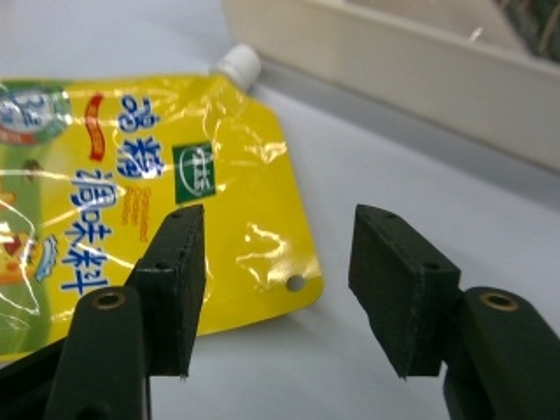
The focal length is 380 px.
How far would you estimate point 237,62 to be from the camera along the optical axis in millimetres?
190

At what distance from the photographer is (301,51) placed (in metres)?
0.197

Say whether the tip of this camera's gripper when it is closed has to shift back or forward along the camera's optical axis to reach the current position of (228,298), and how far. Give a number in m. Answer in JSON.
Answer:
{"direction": "forward", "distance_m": 0.025}

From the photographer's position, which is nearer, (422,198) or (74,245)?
(74,245)

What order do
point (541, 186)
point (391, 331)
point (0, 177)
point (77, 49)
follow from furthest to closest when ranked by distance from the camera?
point (77, 49), point (541, 186), point (0, 177), point (391, 331)

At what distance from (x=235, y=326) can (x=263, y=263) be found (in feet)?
0.082

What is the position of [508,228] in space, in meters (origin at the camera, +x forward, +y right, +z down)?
(0.162, 0.092, 0.008)

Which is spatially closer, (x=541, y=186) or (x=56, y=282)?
(x=56, y=282)

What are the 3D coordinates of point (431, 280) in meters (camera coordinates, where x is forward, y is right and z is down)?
(0.071, 0.027, 0.013)

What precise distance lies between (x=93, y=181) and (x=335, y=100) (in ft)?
0.421

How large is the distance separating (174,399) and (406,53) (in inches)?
6.39

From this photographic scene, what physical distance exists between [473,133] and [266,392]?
14.3cm

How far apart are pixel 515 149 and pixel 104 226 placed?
0.180 m

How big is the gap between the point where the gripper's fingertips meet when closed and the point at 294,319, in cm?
4.4

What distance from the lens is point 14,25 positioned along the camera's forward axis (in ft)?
0.840

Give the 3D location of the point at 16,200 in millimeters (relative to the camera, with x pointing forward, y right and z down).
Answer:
(151, -112, -4)

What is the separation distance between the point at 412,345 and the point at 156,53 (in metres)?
0.226

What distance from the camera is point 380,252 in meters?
0.085

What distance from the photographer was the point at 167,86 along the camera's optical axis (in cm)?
19.4

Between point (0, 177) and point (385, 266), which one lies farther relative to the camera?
point (0, 177)

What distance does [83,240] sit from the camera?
0.150 metres

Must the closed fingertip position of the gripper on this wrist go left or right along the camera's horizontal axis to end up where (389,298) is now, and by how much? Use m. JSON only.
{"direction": "right", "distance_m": 0.024}

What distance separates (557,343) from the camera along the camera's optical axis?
0.060m

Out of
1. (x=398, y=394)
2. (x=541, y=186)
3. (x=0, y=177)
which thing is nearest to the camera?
(x=398, y=394)

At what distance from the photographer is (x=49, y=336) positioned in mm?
132

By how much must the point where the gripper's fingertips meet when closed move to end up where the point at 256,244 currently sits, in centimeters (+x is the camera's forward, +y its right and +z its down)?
(3.4, -0.8, 0.5)

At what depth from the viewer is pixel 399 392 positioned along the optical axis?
12.8 centimetres
